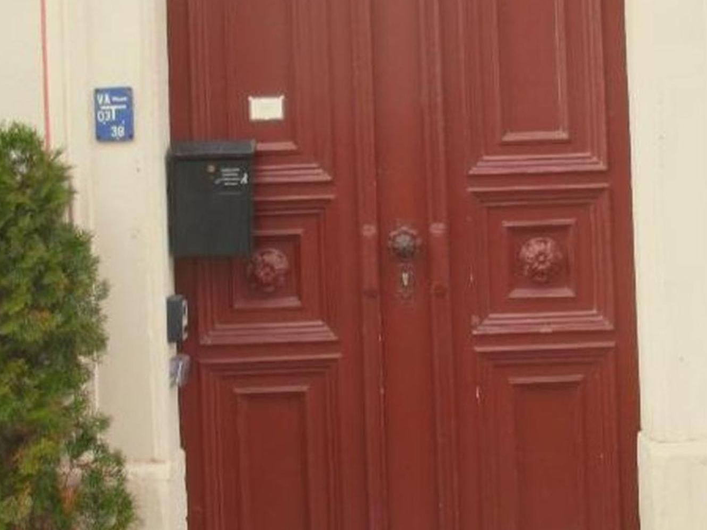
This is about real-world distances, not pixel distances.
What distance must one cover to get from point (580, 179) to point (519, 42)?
0.51 meters

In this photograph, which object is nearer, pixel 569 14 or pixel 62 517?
pixel 62 517

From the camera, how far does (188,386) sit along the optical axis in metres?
4.34

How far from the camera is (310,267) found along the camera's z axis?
14.3 feet

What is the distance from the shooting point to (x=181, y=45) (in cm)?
432

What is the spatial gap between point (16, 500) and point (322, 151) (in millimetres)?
1553

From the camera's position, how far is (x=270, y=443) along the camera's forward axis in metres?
4.36

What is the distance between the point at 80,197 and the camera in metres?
4.06

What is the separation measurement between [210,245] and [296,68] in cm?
68

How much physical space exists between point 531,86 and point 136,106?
1326mm

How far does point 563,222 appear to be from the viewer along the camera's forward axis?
170 inches

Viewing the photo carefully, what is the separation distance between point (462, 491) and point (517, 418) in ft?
1.02

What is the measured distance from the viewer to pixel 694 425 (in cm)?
407

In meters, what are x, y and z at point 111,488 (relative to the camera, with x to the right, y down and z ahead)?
(-0.70, 0.65, 3.73)

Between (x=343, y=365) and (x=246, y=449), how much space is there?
440mm

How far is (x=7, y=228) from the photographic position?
3.50 m

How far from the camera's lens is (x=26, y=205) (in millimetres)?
3529

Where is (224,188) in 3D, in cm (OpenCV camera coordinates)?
(-42, -25, 419)

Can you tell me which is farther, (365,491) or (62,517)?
(365,491)

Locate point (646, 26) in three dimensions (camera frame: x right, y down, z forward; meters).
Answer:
(0.95, -0.77, 4.06)

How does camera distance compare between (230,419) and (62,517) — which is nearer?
(62,517)
